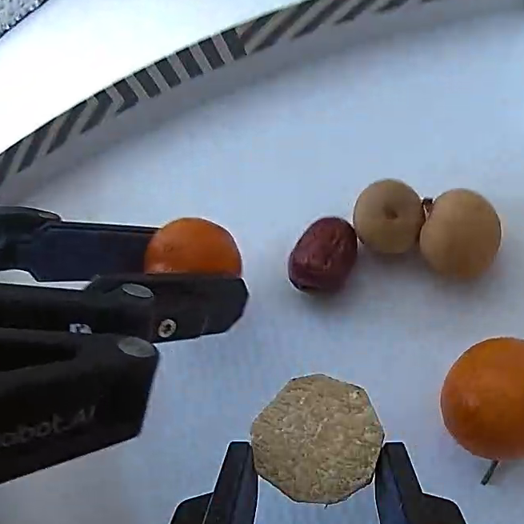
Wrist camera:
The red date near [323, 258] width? 2.0cm.
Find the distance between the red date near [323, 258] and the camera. 15.7cm.
